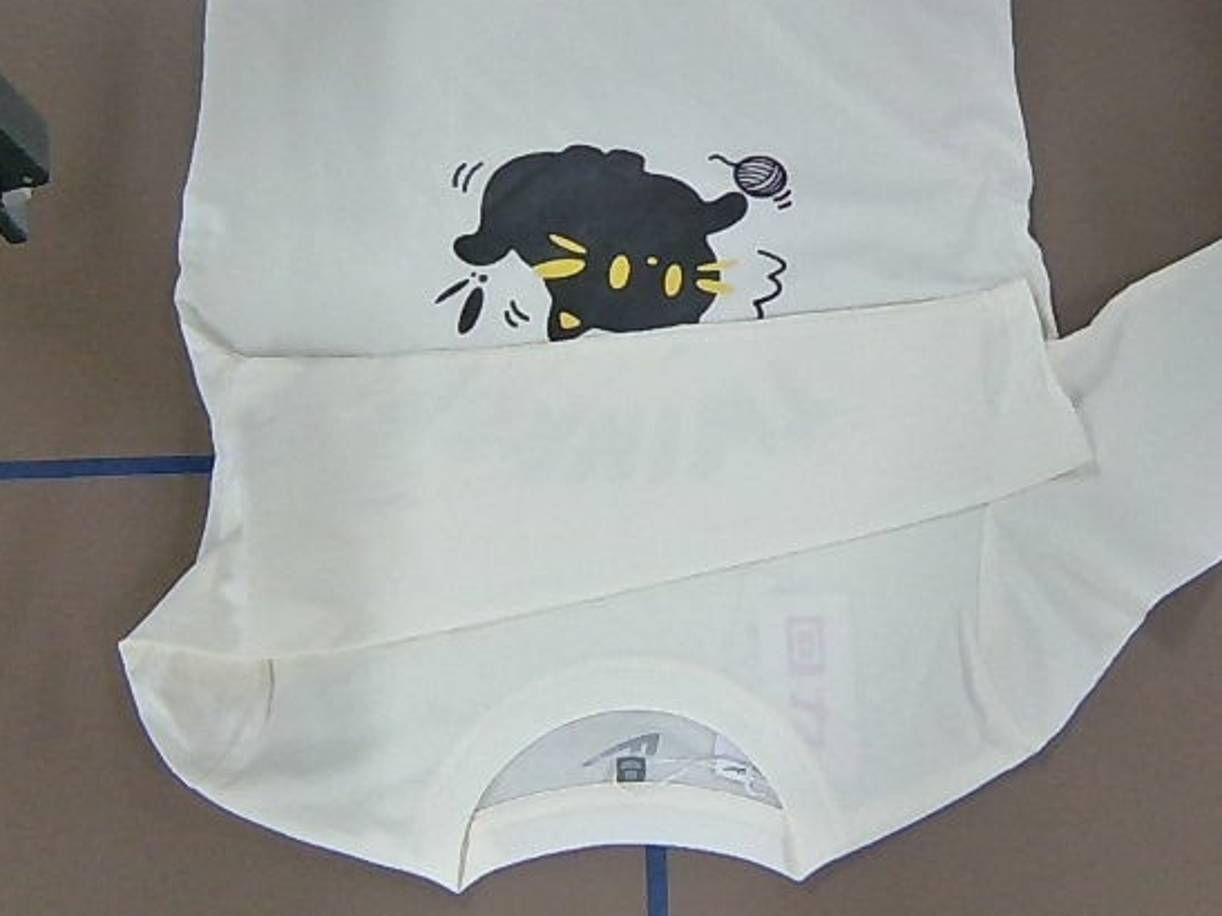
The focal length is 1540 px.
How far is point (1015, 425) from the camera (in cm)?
83.0
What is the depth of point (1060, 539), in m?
0.811
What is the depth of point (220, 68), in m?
0.915
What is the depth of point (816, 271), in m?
0.877
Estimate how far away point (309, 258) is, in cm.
86.9
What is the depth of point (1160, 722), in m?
0.785
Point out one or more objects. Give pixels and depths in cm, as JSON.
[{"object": "cream long-sleeve cat shirt", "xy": [637, 378], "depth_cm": 84.1}]
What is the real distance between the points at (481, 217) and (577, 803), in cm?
32.2
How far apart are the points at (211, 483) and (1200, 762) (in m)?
0.529
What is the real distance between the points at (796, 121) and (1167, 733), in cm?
39.5
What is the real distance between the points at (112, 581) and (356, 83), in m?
0.312
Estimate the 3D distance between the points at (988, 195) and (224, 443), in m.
0.446
